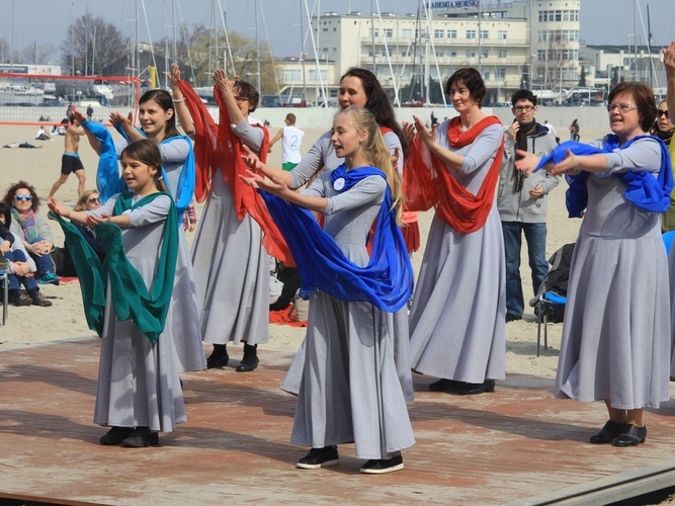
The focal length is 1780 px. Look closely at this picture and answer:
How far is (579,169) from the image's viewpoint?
29.8 ft

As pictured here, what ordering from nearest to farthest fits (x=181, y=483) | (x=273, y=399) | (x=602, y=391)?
(x=181, y=483), (x=602, y=391), (x=273, y=399)

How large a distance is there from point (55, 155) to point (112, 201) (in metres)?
44.8

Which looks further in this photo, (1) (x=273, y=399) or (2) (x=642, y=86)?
(1) (x=273, y=399)

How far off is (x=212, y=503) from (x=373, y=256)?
1.66m

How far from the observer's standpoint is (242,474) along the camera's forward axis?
28.0 feet

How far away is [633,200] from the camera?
9521mm

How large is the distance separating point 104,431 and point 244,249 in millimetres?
3172

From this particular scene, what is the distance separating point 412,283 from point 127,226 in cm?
152

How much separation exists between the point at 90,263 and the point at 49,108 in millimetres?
53028

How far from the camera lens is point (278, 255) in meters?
10.4

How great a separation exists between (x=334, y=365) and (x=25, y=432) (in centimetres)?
220

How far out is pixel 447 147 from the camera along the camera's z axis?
12.0 meters

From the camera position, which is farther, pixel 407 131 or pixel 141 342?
pixel 407 131

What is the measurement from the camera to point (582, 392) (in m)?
9.74

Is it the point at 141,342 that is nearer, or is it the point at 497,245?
the point at 141,342

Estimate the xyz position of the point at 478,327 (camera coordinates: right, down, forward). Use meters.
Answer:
(0.93, 0.49, 11.81)

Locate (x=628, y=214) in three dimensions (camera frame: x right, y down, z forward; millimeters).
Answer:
(1583, -212, 9665)

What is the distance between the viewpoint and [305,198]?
328 inches

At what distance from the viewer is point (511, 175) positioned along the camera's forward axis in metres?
17.0

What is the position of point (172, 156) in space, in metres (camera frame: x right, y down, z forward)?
(-1.05, -0.62, 11.30)

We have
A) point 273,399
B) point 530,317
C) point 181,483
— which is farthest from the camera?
point 530,317

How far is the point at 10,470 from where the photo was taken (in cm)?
861
